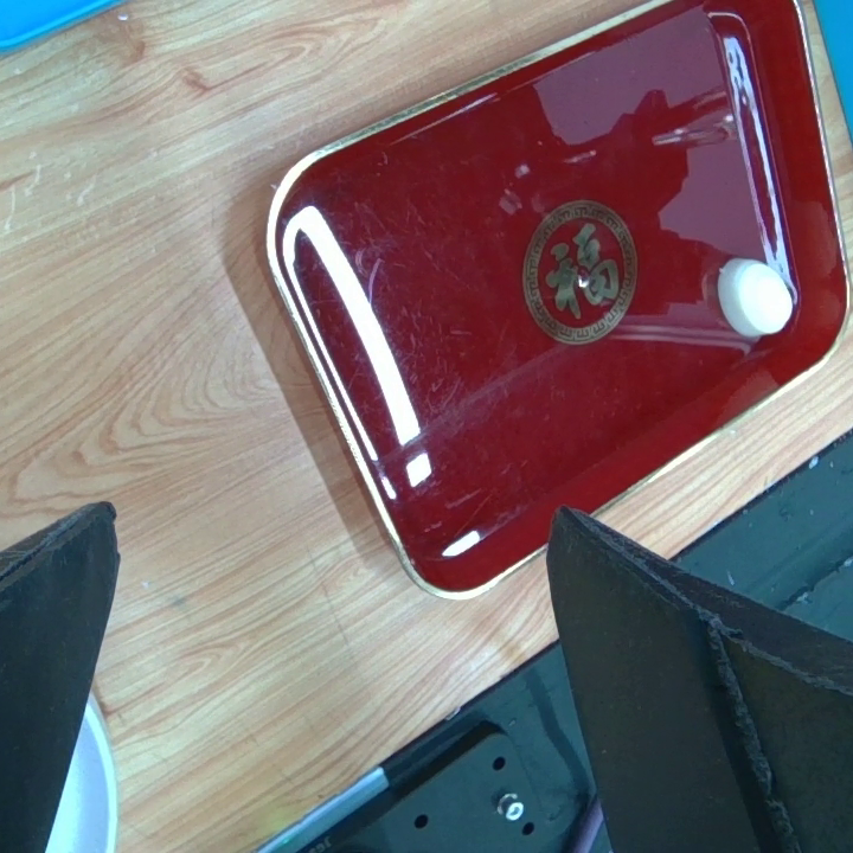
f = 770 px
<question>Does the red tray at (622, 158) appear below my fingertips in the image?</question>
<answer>No.</answer>
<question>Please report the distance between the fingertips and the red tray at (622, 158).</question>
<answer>225 mm.</answer>
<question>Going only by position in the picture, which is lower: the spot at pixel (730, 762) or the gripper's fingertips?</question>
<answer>The spot at pixel (730, 762).</answer>
